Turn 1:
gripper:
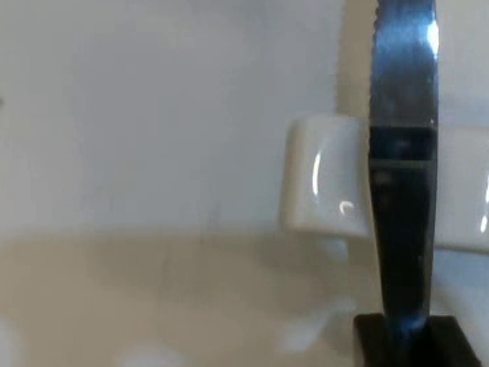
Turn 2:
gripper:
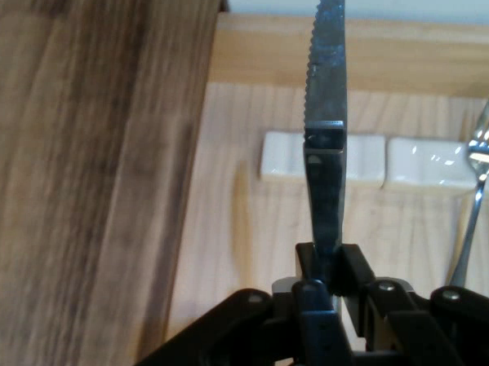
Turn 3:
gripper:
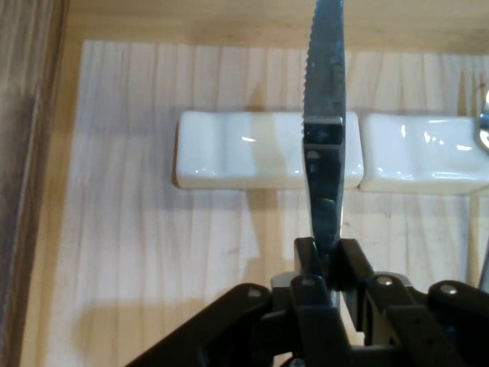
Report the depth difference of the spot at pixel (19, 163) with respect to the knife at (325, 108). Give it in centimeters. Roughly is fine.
2
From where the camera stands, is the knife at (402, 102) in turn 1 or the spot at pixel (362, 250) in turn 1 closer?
knife at (402, 102) in turn 1
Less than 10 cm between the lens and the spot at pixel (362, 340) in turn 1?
no
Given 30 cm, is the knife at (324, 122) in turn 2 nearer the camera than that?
yes
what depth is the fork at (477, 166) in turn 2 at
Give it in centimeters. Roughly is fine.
41
